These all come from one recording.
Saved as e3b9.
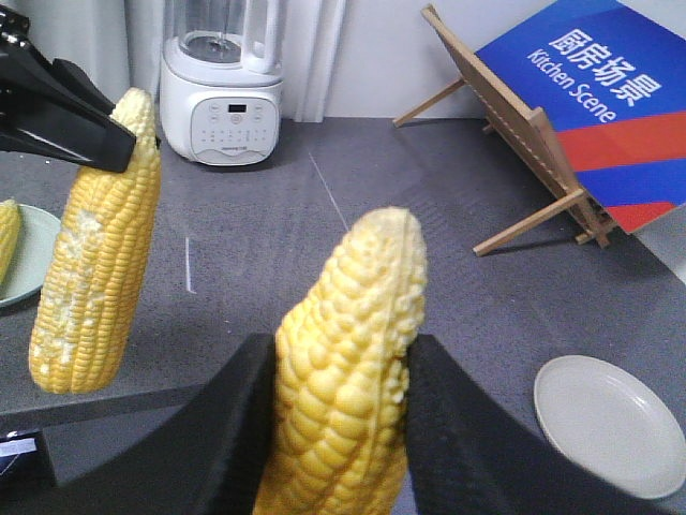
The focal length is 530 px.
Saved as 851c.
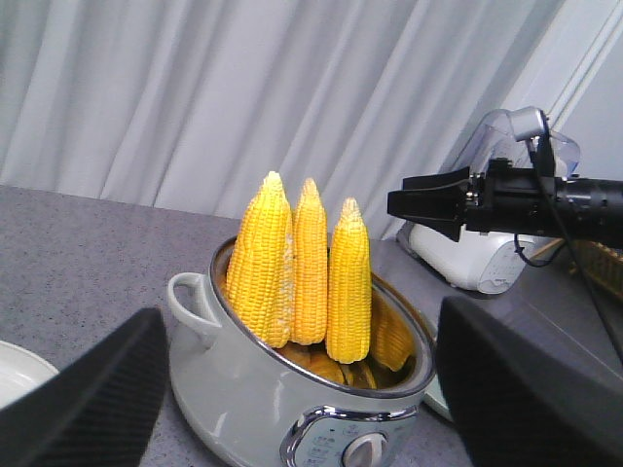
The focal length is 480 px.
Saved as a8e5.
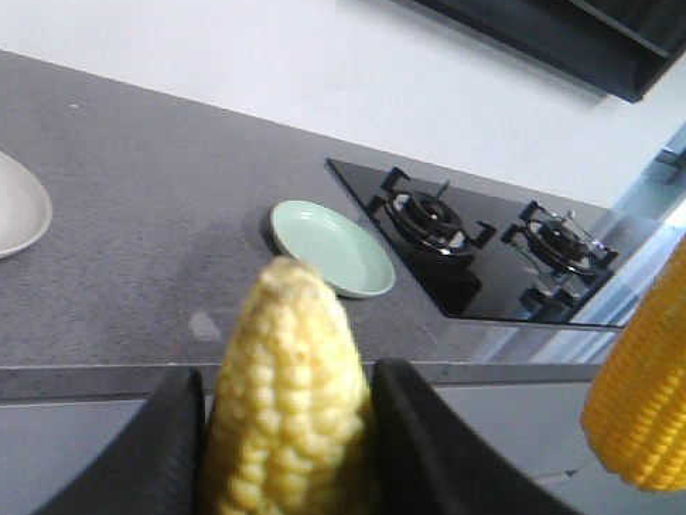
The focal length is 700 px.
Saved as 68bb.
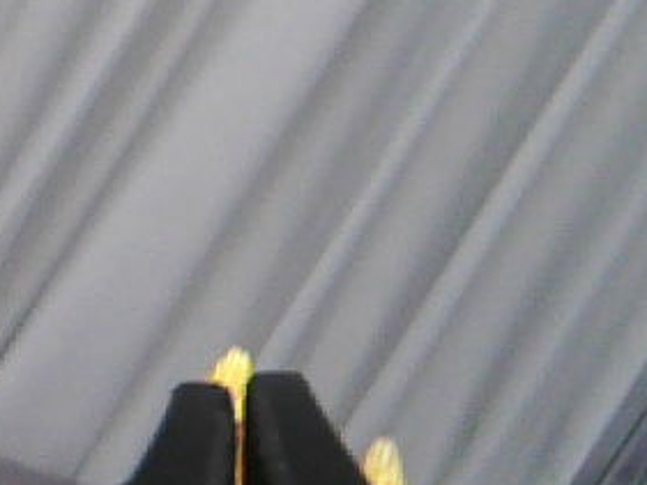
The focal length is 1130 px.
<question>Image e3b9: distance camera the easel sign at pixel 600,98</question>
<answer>I'd say 36.3 inches.</answer>
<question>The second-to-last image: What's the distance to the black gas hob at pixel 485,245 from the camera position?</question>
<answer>Close to 52.1 inches.</answer>
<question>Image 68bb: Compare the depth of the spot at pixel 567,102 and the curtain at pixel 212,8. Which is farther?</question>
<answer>I'd go with the spot at pixel 567,102.</answer>
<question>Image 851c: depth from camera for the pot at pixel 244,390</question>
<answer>14.9 inches, roughly.</answer>
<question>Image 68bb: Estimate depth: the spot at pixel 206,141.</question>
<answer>33.7 inches from the camera.</answer>
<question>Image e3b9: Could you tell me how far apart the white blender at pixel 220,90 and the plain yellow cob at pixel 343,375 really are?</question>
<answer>Looks like 31.8 inches.</answer>
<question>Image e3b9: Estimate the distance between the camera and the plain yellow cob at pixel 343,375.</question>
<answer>Its depth is about 4.1 inches.</answer>
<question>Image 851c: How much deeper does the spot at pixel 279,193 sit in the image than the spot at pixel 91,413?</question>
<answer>By about 14.8 inches.</answer>
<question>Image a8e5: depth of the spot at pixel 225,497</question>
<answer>3.0 inches, roughly.</answer>
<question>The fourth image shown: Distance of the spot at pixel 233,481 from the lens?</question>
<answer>Somewhere near 3.8 inches.</answer>
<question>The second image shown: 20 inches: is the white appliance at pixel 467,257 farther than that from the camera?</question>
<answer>yes</answer>
